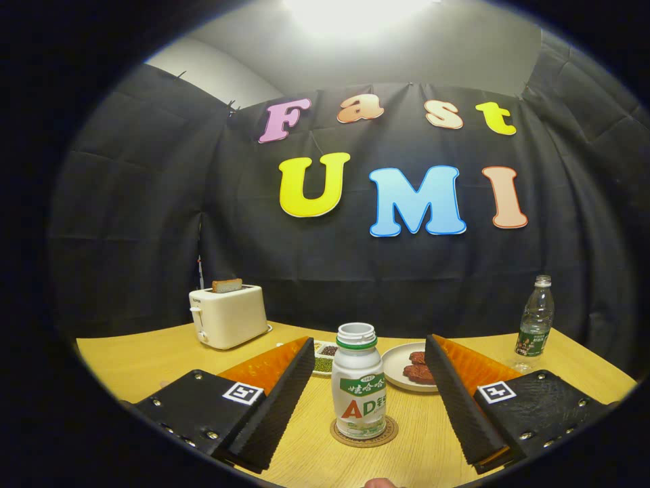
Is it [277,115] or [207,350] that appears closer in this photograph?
[207,350]

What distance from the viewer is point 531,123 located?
50.9 centimetres

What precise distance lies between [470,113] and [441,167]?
0.389 metres

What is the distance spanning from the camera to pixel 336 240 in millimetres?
747

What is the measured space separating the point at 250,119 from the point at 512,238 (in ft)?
4.563

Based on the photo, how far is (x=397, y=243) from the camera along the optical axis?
67.9 cm

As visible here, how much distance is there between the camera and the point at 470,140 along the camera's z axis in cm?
62.9

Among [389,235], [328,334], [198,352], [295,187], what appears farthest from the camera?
[295,187]

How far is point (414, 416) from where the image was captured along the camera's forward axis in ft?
0.608

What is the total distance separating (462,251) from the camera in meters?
0.603

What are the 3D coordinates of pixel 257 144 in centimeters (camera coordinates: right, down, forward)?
(-35.0, -54.3, 94.6)

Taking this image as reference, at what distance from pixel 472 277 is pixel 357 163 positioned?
0.612 m

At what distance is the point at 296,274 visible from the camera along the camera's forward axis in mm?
781

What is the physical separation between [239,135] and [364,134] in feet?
2.282

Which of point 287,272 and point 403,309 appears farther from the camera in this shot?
point 287,272

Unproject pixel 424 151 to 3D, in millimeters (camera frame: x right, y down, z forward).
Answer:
(341, -395, 685)

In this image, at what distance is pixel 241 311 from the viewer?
539 millimetres

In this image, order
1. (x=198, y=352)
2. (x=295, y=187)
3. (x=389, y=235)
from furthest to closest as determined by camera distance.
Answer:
(x=295, y=187) → (x=389, y=235) → (x=198, y=352)

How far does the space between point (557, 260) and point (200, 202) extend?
1.549m

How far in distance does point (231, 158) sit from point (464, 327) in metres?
1.306

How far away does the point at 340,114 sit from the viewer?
2.697ft

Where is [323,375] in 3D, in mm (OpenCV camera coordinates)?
(-16, 270, 338)
